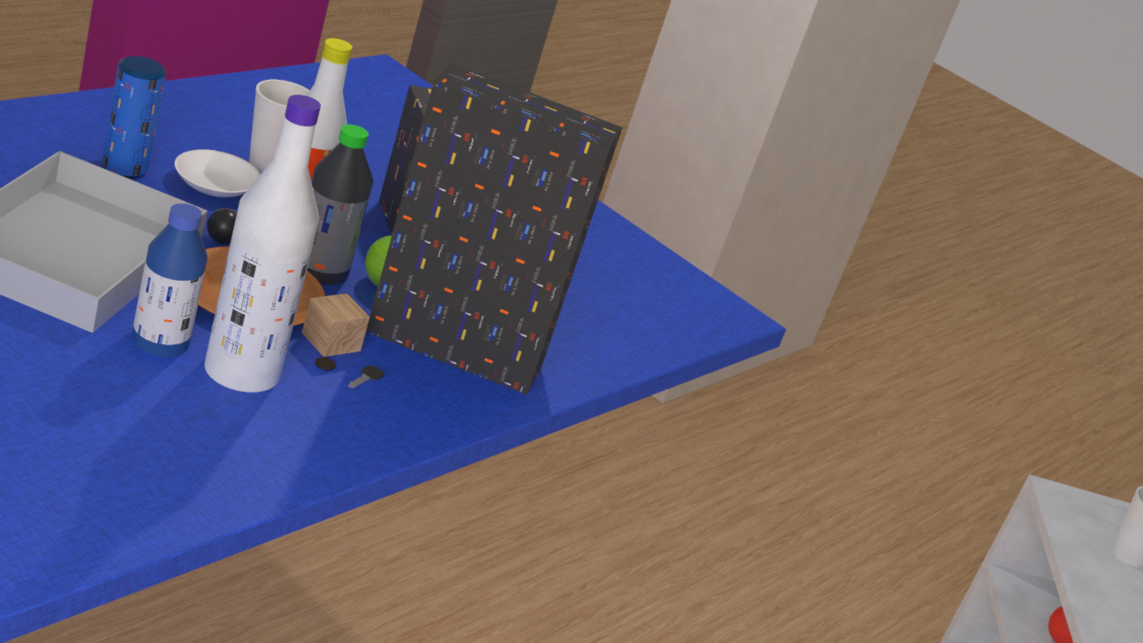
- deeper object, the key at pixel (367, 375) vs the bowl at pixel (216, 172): The bowl
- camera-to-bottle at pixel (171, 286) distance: 5 feet
